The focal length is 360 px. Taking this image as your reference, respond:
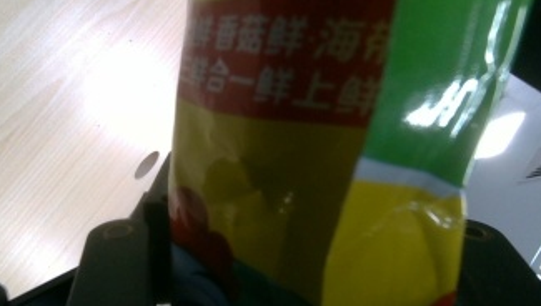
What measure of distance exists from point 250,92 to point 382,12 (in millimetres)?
21

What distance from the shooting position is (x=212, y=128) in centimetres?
6.1

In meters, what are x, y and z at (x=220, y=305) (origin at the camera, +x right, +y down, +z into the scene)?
(-0.009, 0.028, 0.066)

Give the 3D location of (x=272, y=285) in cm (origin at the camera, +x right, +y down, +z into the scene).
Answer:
(0.0, 2.2, 6.0)

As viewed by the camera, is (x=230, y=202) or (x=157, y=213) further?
(x=157, y=213)

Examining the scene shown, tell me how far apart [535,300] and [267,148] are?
5.0cm

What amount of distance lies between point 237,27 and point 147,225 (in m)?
0.048

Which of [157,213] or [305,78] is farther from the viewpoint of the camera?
[157,213]

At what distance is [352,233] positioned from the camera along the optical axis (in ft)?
0.187

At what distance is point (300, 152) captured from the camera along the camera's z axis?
2.17 inches

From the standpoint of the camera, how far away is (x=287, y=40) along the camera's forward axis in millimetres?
52

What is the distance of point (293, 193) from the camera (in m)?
0.057

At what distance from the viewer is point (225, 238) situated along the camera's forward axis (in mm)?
62

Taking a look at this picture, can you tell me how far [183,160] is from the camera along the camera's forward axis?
0.217ft

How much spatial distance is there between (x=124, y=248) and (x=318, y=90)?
49 millimetres

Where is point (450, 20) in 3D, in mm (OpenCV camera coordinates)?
(24, -18, 51)

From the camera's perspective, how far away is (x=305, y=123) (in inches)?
2.12

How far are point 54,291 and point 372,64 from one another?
7.3cm

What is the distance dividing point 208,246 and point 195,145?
0.018m

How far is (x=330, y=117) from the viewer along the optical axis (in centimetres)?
5.3

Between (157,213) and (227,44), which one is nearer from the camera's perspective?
(227,44)
